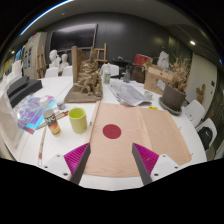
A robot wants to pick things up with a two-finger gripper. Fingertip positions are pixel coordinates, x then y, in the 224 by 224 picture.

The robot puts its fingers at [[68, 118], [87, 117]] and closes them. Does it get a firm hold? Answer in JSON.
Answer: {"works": true}

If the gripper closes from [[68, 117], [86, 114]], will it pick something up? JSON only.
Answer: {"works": true}

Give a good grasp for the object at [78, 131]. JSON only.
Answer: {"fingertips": [[68, 119], [87, 116]]}

